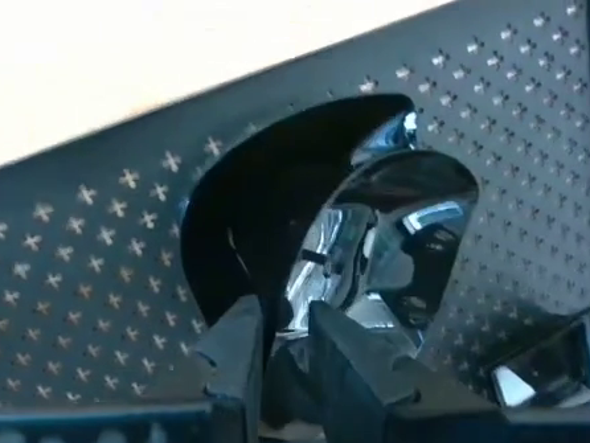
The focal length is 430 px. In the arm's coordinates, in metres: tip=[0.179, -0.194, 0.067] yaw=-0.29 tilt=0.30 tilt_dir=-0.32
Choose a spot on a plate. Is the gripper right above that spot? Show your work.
Plate: pixel (380, 238)
Going straight down, the gripper lands at: (242, 252)
Offset right in the picture ≈ 0.036 m
Offset up in the picture ≈ 0.011 m
Picture right, in the arm's axes = (cos(yaw), sin(yaw)) = (cos(-0.29), sin(-0.29)) = (0.958, -0.286)
Picture up, in the arm's axes = (-sin(yaw), cos(yaw)) = (0.286, 0.958)
Move = offset right · picture right + offset up · picture up = 0.036 · (0.958, -0.286) + 0.011 · (0.286, 0.958) = (0.038, 0.000) m
New position = tip + move = (0.179, -0.194) + (0.038, 0.000) = (0.217, -0.194) m
Length of the move = √(0.038² + 0.000²) = 0.038 m
Lined up (within 0.02 m)? 0.038 ≥ 0.02, so no
